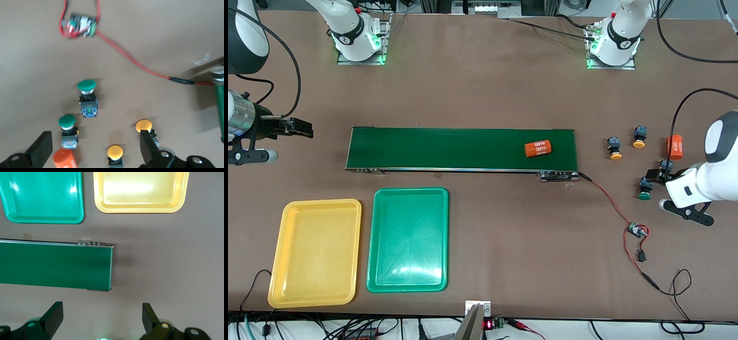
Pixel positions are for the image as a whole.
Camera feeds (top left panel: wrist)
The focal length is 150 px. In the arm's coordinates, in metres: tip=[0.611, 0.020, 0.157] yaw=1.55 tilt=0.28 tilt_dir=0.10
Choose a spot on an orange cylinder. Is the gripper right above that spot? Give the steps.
Orange cylinder: pixel (64, 159)
Going straight down, the gripper lands at: (98, 77)
Offset right in the image ≈ -0.087 m
Offset up in the image ≈ -0.192 m
Image right, in the arm's axes = (cos(yaw), sin(yaw)) = (cos(1.55), sin(1.55)) = (0.021, 1.000)
Image up, in the arm's axes = (-sin(yaw), cos(yaw)) = (-1.000, 0.021)
Move = offset right × image right + offset up × image up = -0.087 × (0.021, 1.000) + (-0.192) × (-1.000, 0.021) = (0.190, -0.091) m
Target = tip + move = (0.611, 0.020) + (0.190, -0.091) = (0.801, -0.071) m
Length of the move = √(0.190² + (-0.091)²) = 0.211 m
Lined up (within 0.02 m)? 0.211 ≥ 0.02, so no
